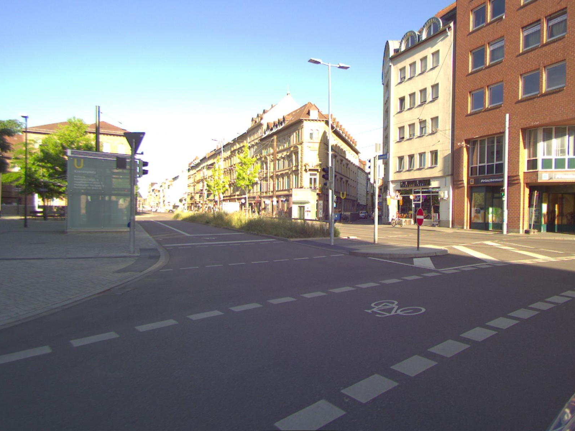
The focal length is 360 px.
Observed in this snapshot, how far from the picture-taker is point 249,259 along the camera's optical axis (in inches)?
466

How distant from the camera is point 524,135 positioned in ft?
80.8

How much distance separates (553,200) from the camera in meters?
26.9

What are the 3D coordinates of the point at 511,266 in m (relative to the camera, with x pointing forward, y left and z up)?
(9.18, -5.92, -1.30)

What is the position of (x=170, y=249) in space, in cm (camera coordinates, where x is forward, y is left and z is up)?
(1496, 480, -135)

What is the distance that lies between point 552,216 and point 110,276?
30765 mm

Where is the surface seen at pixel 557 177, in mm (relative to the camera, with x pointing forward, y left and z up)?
(23543, -18471, 2491)

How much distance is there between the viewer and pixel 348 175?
251ft

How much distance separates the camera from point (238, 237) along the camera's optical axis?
2029 cm

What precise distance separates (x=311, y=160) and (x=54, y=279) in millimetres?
50177

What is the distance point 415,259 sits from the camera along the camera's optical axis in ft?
34.9

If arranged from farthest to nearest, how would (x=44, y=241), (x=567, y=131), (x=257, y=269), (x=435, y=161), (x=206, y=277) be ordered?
(x=435, y=161)
(x=567, y=131)
(x=44, y=241)
(x=257, y=269)
(x=206, y=277)

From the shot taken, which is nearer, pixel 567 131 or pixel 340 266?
pixel 340 266

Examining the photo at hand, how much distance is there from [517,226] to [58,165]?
110ft

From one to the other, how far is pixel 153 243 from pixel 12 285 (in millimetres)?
9909

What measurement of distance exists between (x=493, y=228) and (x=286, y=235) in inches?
783

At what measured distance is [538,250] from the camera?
1329cm

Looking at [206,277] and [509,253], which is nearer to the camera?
[206,277]

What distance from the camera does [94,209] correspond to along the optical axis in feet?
67.4

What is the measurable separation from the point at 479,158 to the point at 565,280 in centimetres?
2459

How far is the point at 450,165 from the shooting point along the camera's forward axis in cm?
3036

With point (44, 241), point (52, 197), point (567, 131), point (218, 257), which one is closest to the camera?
point (218, 257)
